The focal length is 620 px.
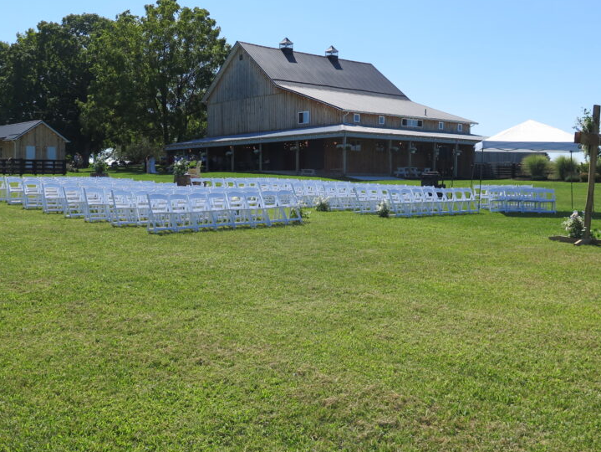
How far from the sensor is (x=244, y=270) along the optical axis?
8388 millimetres

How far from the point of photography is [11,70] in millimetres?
64031

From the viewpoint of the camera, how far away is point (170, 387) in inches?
170

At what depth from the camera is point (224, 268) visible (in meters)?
8.52

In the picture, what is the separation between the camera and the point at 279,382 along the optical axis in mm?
4446

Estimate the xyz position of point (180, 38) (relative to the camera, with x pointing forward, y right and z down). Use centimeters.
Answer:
(5288, -1048, -1627)

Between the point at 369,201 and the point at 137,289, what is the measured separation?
1152 centimetres

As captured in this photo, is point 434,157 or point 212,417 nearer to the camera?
point 212,417

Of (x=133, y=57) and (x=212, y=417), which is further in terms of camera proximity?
(x=133, y=57)

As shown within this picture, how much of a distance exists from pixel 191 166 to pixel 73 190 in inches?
597

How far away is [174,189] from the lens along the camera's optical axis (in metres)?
13.8

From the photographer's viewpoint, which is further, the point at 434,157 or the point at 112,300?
the point at 434,157

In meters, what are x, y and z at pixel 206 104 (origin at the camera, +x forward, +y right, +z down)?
(52.94, -8.20, -10.56)

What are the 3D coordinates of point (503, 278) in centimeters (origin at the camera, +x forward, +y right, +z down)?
(829, 268, 69)

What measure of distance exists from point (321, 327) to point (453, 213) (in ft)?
41.9

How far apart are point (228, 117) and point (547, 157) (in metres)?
24.2

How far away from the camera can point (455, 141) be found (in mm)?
40435

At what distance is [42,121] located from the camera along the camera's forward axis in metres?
52.3

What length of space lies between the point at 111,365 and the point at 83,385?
388mm

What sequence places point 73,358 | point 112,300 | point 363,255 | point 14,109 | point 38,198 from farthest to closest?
point 14,109 > point 38,198 > point 363,255 > point 112,300 > point 73,358

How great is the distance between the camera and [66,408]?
3.96m

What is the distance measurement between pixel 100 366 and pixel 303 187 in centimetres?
1475

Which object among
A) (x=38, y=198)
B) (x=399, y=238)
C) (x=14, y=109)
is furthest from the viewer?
(x=14, y=109)
